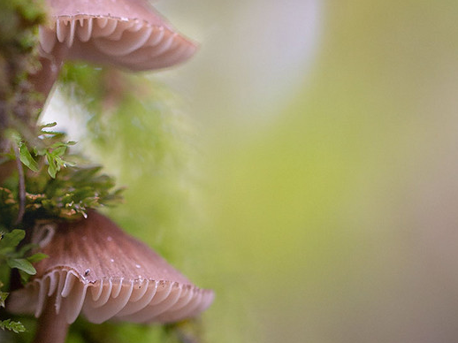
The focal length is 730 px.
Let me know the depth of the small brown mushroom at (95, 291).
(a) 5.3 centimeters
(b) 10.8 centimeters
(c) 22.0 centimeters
a
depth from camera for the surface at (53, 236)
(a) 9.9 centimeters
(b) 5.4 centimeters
b
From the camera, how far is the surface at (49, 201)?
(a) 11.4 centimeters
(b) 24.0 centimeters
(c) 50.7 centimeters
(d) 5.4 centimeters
d
